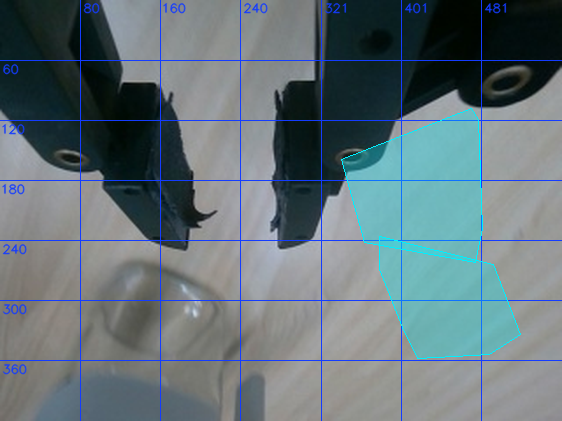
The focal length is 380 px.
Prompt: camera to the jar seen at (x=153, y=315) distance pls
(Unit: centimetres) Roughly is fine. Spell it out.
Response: Twenty-three centimetres

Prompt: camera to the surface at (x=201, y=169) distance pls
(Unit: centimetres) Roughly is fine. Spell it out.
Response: Eighteen centimetres

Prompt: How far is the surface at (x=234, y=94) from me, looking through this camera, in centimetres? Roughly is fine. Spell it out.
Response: Sixteen centimetres

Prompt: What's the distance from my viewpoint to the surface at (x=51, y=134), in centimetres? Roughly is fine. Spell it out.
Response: Six centimetres

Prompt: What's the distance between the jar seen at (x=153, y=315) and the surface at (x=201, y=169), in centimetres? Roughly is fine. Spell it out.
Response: Eleven centimetres

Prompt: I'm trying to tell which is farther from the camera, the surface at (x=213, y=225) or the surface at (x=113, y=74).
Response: The surface at (x=213, y=225)

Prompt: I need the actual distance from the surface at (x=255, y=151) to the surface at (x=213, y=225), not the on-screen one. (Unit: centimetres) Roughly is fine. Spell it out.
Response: Five centimetres

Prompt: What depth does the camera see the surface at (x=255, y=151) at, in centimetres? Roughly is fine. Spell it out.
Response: Seventeen centimetres

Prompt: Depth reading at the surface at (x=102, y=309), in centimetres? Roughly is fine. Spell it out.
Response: Twenty-two centimetres

